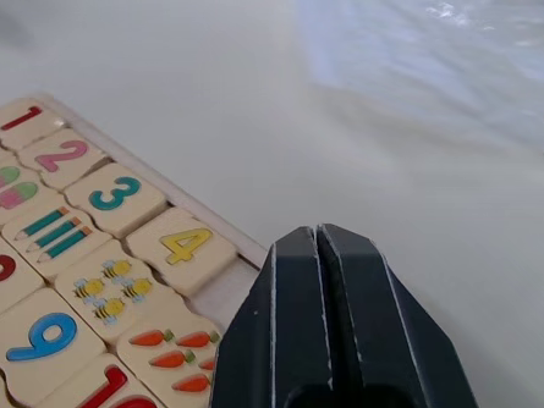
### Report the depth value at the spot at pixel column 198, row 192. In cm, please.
approximately 20.4 cm

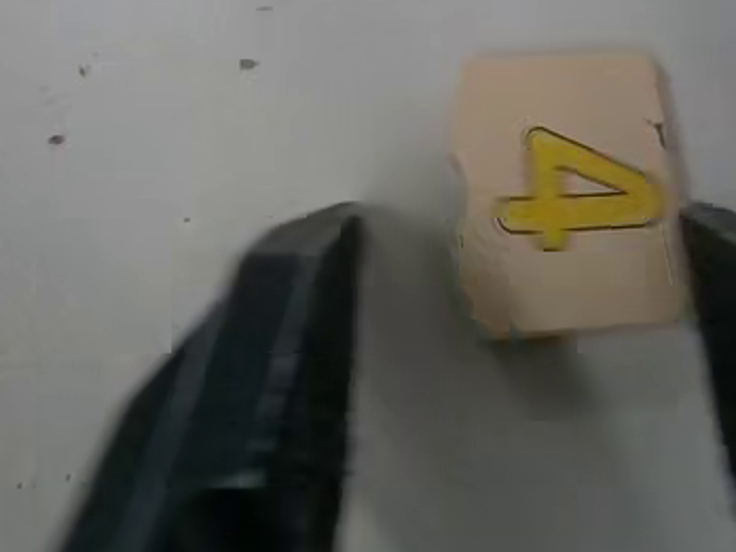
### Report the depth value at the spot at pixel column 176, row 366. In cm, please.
approximately 7.0 cm

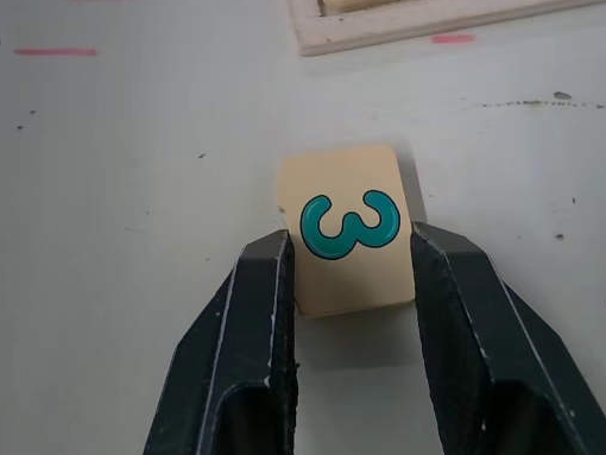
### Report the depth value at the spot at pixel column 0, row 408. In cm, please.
approximately 9.7 cm

